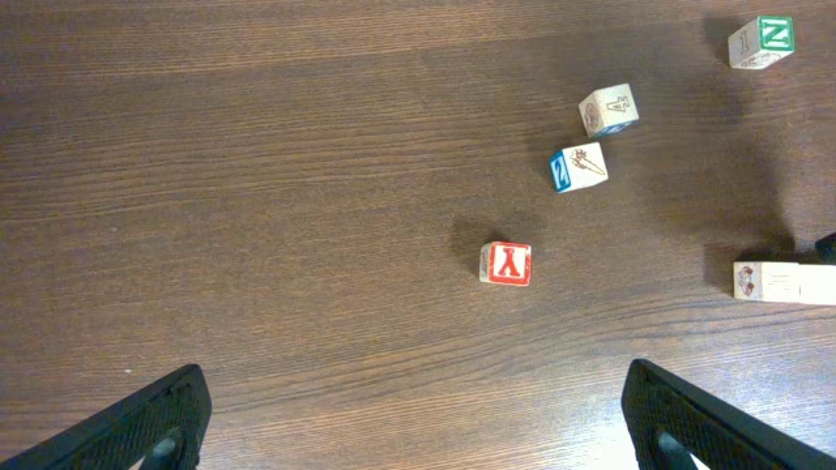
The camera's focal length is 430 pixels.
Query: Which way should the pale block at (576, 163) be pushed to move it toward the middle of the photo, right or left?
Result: left
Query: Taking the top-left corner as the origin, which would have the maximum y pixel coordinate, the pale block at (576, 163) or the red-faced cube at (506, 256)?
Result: the red-faced cube
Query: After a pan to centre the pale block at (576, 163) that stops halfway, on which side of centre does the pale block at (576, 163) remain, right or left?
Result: right
